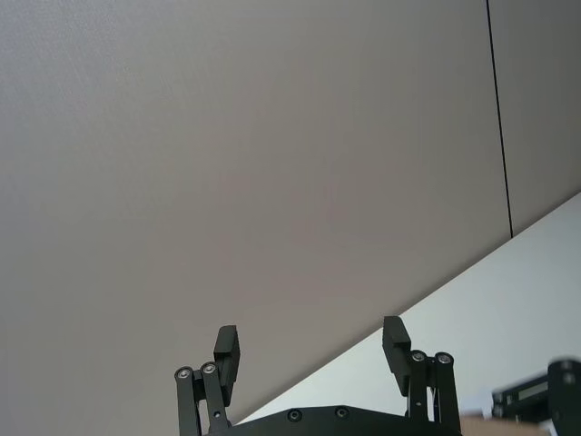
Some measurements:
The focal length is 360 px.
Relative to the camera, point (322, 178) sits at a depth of thirty-nine centimetres.
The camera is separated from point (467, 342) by thirty-six centimetres.
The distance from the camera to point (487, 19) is forty-seven centimetres.
